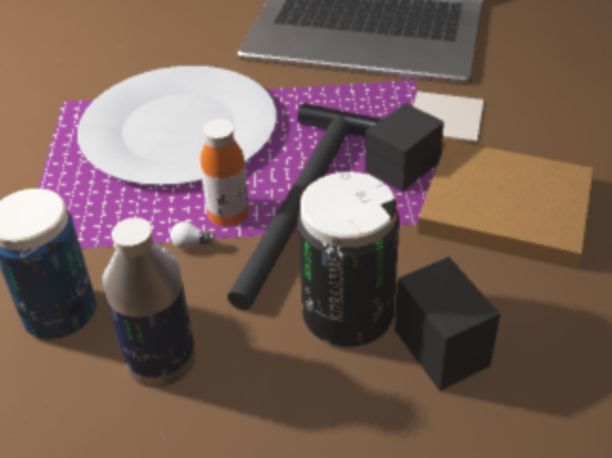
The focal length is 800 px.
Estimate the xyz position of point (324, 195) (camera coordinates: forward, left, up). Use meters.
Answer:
(0.679, -0.016, 0.028)

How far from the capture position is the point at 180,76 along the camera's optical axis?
105.1cm

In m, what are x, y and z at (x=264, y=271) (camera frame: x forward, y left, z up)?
(0.788, 0.040, -0.041)

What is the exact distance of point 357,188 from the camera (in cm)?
68.4

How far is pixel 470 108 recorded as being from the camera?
0.996m

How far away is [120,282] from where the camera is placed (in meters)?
0.642

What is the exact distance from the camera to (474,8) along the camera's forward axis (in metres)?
1.160

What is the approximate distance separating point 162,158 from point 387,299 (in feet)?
1.184

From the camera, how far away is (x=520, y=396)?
27.64 inches

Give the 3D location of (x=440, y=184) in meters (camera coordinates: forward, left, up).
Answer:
(0.863, -0.146, 0.048)

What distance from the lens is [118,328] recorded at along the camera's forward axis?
68.0 cm

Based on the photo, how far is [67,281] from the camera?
2.361 ft

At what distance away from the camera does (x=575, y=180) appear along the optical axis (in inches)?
33.88

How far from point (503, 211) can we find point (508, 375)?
0.616ft
